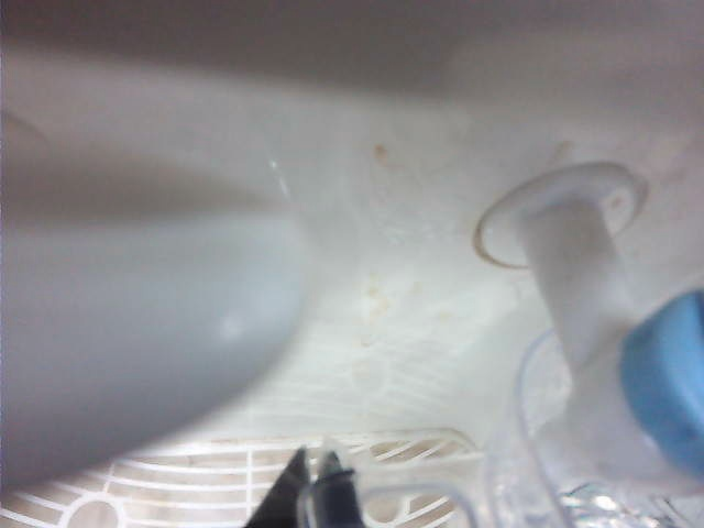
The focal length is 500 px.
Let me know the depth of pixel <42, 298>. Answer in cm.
Depth: 10.5 centimetres.

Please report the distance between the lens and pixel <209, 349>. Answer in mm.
Around 139 millimetres.

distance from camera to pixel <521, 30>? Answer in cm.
Pixel <521, 30> sits about 6.6 centimetres away.

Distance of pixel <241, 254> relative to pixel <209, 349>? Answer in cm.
About 4.7 centimetres apart.

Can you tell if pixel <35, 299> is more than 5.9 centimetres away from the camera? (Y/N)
Y

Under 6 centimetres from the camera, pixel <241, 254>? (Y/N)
N

